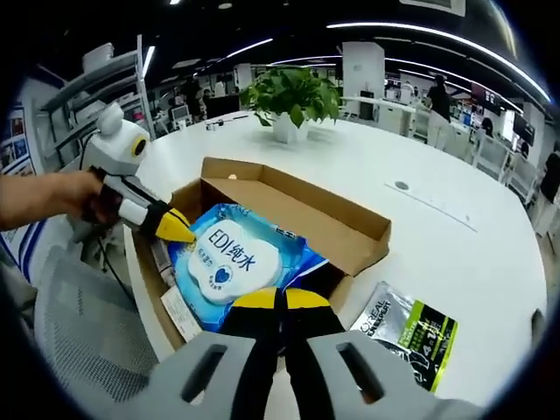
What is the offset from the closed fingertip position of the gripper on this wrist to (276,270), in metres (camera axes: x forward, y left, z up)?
(0.008, 0.015, 0.006)

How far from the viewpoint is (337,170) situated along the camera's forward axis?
484 mm

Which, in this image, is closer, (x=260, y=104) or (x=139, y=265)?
(x=139, y=265)

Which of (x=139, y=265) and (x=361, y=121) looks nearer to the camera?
(x=139, y=265)

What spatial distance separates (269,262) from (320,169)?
1.301 ft

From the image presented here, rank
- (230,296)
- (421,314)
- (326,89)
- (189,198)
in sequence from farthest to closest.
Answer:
1. (326,89)
2. (189,198)
3. (421,314)
4. (230,296)

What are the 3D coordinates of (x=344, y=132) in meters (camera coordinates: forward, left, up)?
(0.782, -0.296, 0.348)

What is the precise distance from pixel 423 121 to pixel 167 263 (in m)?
3.132

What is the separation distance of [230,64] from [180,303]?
7.020 meters

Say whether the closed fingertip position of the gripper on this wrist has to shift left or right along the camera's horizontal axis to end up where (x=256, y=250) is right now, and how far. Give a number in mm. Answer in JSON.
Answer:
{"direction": "left", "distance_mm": 33}

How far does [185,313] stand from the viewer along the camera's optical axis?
0.472 ft

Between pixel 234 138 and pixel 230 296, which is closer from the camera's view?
pixel 230 296

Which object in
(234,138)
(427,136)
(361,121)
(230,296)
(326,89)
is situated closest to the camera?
(230,296)

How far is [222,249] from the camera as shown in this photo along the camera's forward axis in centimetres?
17.4

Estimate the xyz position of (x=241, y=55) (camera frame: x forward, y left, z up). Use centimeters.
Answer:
(460.8, 136.1, 514.4)

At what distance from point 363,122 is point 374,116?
0.541m

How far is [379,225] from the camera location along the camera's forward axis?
0.856 feet

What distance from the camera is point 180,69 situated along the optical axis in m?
4.248

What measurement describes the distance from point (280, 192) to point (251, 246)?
220 mm

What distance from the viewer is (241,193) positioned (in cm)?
28.7

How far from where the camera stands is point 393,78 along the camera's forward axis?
157.01 inches

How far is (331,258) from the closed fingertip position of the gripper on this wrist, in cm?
5.5

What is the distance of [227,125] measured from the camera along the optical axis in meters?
1.105

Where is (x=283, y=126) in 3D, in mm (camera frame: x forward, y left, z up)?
(640, -11, 297)

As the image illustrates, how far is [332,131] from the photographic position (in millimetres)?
798

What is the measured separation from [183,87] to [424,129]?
6391 millimetres

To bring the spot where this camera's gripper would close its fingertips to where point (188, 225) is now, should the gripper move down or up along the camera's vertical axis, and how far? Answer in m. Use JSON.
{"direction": "up", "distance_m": 0.031}
